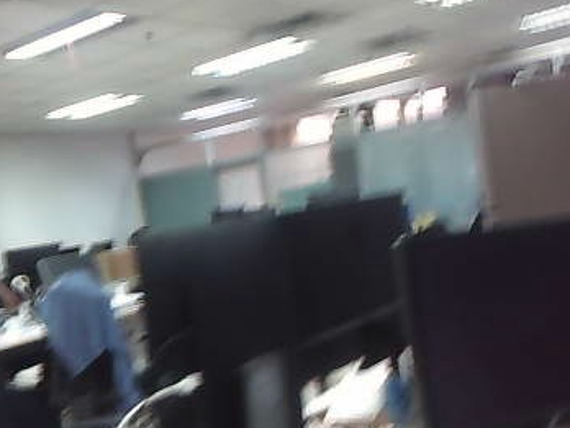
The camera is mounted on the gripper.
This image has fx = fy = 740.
Query: hey which is further back, point [108, 69] or point [223, 225]
Result: Point [108, 69] is more distant.
Query: hey which is further back, point [228, 327] or point [122, 69]
Result: Point [122, 69] is more distant.
Query: Between point [122, 69] and point [228, 327], what's the distance in m? A rough figure will do.
Result: The distance is about 4.8 m.
Query: Distance, point [223, 225] to point [418, 305] in m? A rough figure will do.
Result: It comes to 0.4 m.
Query: How far is point [108, 69] located from point [239, 236] in m? A rough figure will do.
Result: Around 4.7 m.
Query: Estimate how far from the lens point [239, 236] is. Answer in m. A rough figure will do.
Result: Somewhere near 1.3 m.
